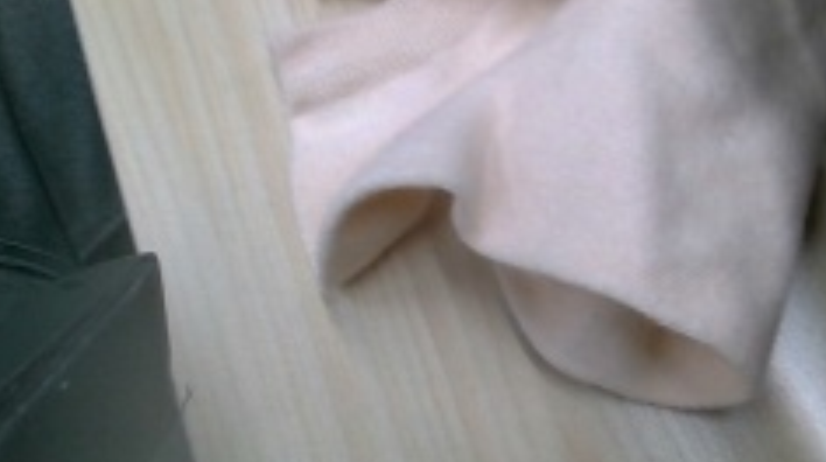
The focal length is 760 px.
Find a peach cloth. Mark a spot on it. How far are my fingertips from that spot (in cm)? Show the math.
Where the fingertips would meet: at (506, 278), depth ≈ 11.2 cm
Peach cloth: at (586, 85), depth ≈ 12.8 cm
Ahead = object depth - fingertip depth = 12.8 - 11.2 = 1.6 cm
Right of the fingertips ≈ 1.5 cm
Down from the fingertips ≈ -3.1 cm
Straight-line distance = sqrt(ahead^2 + right^2 + down^2) = sqrt(1.6^2 + 1.5^2 + (-3.1)^2) = 3.8 cm
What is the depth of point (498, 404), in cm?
14.1
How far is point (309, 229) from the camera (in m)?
0.16
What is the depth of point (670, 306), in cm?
11.2
